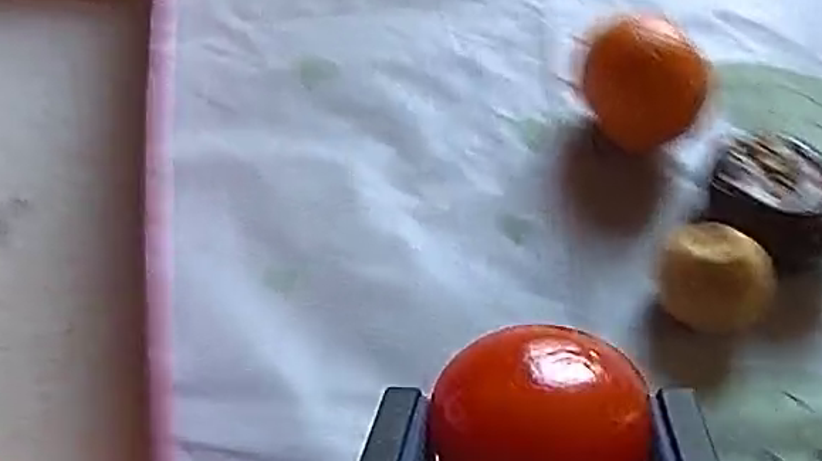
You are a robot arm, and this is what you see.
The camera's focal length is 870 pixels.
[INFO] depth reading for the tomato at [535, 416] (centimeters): 10.6
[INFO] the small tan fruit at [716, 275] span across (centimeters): 2.7
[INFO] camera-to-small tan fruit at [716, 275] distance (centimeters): 19.3
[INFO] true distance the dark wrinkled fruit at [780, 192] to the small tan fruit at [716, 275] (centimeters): 3.5
